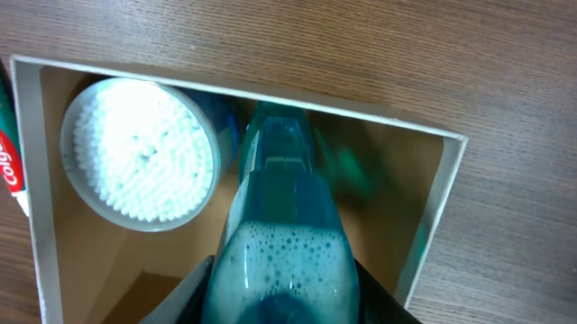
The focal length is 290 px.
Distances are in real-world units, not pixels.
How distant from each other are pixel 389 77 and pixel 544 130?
12.2 cm

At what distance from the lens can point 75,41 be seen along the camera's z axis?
0.696 ft

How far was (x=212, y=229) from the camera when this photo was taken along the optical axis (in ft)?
0.813

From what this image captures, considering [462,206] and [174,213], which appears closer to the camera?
[174,213]

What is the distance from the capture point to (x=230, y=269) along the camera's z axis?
6.7cm

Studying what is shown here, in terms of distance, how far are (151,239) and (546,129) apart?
325 mm

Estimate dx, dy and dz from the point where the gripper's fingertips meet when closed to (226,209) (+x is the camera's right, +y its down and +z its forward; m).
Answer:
(-0.048, 0.005, 0.145)

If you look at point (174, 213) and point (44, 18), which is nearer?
point (174, 213)

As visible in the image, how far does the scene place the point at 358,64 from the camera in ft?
0.678

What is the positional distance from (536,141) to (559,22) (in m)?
0.081

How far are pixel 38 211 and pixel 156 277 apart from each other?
0.148 metres

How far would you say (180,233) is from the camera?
0.251 meters

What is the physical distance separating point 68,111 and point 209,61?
0.100m

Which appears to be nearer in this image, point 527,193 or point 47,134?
point 47,134

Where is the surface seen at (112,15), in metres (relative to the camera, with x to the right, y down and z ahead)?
(-0.123, -0.103, 0.206)

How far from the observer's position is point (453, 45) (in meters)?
0.200

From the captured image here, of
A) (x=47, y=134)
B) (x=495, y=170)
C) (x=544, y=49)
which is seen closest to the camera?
(x=47, y=134)

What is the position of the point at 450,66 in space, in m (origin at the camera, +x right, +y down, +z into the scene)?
(0.115, -0.067, 0.204)

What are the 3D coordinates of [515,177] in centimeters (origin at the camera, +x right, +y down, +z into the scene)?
(17.8, 1.3, 22.4)

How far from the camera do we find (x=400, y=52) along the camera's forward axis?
203 millimetres

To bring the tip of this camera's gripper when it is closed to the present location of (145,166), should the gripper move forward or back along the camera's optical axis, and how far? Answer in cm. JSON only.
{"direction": "forward", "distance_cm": 5.7}

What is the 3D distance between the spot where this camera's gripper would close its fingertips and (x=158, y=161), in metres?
0.093

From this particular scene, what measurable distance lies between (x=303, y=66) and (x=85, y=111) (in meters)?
0.136

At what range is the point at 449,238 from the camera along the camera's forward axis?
0.242m

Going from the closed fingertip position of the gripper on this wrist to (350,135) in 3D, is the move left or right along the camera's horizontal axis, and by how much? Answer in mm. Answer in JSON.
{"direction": "right", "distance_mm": 48}

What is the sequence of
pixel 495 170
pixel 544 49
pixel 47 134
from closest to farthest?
pixel 47 134
pixel 544 49
pixel 495 170

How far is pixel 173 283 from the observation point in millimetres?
262
